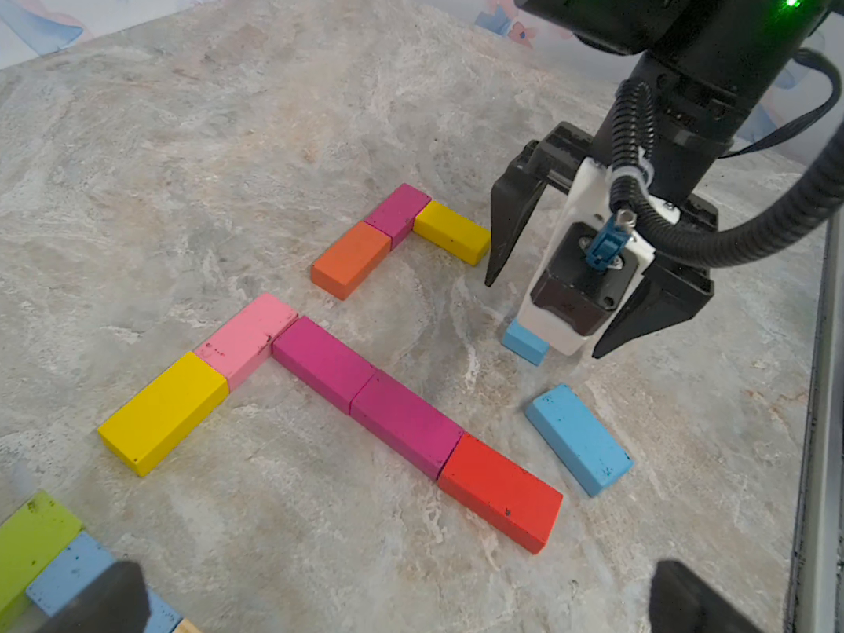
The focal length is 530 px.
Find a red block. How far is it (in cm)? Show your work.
Location: (502, 492)
Endpoints: (485, 519), (519, 466)
Apparent span = √((519 - 485)² + (519 - 466)²) = 63 px
Real span ≈ 3.2 cm
Depth = focal length · real span / apparent span = 530 · 3.2 / 63 = 26.9 cm
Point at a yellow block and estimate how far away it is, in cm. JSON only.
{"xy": [452, 232], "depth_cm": 40.7}
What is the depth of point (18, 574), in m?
0.224
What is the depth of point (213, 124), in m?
0.477
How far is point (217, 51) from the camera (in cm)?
56.2
